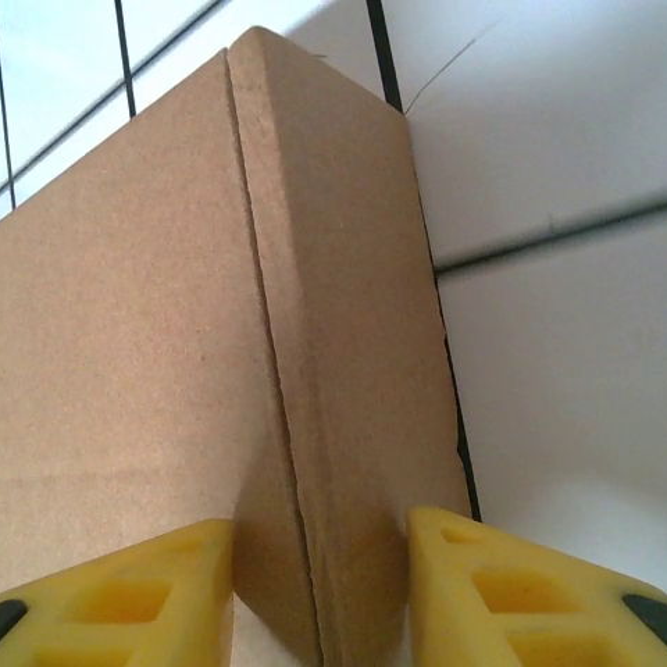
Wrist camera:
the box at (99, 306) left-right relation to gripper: left
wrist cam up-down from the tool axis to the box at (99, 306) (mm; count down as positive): -27
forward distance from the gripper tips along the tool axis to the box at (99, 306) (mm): 39
